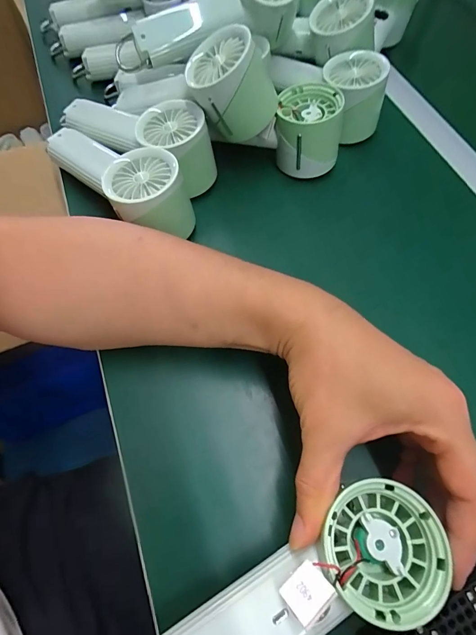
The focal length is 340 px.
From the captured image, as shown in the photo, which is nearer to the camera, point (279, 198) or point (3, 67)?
point (279, 198)

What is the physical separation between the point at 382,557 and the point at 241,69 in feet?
1.10

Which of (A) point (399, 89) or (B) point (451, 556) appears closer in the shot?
(B) point (451, 556)

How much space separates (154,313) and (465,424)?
0.18 meters

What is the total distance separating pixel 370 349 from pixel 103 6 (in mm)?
536

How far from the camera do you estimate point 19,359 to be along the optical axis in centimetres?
73.2

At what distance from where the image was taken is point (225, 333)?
0.22 m

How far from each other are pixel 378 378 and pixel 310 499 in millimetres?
73

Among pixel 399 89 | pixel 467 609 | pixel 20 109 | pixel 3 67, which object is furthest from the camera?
pixel 20 109

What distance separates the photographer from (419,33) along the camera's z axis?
0.73 meters

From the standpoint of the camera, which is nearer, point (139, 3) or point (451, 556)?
point (451, 556)

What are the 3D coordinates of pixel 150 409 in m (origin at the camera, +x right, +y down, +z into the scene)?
(-0.066, 0.070, 0.261)

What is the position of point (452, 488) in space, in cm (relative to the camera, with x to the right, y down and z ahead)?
(10.7, 8.5, 17.1)

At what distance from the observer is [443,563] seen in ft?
0.56

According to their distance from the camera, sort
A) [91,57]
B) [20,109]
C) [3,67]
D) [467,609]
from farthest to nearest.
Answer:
[20,109]
[3,67]
[91,57]
[467,609]

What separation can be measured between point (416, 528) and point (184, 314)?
17.8 centimetres

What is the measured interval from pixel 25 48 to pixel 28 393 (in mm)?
669

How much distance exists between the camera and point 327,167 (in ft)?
1.14

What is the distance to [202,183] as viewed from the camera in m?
0.33

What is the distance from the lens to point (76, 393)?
0.78m

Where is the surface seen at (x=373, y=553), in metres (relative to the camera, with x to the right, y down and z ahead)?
(0.071, 0.123, 0.179)

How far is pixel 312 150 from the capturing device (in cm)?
32.7

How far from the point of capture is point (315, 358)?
19.2 centimetres
